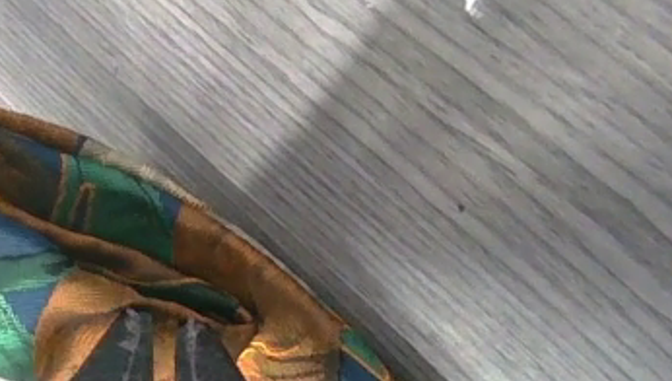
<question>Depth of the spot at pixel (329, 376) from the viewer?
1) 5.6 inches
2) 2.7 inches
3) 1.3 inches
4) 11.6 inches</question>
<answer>1) 5.6 inches</answer>
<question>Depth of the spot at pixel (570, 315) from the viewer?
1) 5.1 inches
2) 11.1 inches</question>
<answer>1) 5.1 inches</answer>
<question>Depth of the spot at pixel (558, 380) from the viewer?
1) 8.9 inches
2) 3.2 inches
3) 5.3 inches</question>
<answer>3) 5.3 inches</answer>
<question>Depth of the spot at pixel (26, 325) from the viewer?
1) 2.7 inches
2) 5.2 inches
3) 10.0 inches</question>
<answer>2) 5.2 inches</answer>
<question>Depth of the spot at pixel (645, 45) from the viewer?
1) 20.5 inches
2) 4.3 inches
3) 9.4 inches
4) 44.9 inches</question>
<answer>2) 4.3 inches</answer>
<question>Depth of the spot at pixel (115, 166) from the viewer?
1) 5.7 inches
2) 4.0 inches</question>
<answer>1) 5.7 inches</answer>
